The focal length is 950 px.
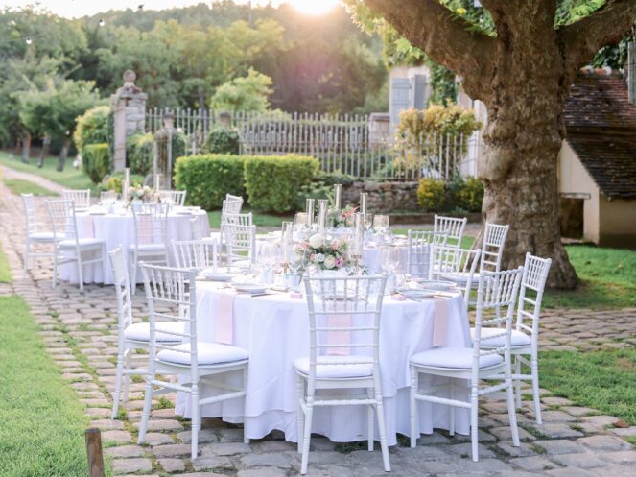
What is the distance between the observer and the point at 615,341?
8.99 m

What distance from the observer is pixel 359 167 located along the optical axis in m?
21.8

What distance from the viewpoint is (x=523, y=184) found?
11.5 m

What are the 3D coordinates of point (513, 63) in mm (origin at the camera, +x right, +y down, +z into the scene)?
(2290, -2043, 11111)

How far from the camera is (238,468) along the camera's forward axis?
5121mm

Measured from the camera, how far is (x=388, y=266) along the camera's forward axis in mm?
6280

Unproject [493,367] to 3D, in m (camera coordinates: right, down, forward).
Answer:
(1.06, 0.77, 5.72)

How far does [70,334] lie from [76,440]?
11.3 ft

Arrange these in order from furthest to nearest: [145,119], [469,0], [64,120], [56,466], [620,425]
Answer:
[64,120] > [145,119] > [469,0] > [620,425] > [56,466]

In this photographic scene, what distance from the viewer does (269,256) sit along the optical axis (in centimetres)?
640

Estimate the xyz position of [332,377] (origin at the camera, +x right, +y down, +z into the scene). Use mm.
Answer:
(79, 763, 5215)

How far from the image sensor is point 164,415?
20.4 ft

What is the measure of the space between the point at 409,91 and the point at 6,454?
21.7m

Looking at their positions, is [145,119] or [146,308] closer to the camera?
[146,308]

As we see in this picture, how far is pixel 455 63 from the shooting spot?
11.3 meters

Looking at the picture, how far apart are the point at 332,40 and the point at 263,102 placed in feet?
32.6

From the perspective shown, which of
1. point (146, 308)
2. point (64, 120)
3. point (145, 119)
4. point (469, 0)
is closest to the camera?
point (146, 308)

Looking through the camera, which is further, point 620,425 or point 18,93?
point 18,93

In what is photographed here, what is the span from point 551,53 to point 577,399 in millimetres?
5557

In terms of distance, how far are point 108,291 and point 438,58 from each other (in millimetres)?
4822

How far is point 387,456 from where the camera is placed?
5152 mm

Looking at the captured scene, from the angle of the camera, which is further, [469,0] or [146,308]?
[469,0]

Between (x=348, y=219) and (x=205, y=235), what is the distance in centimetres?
478
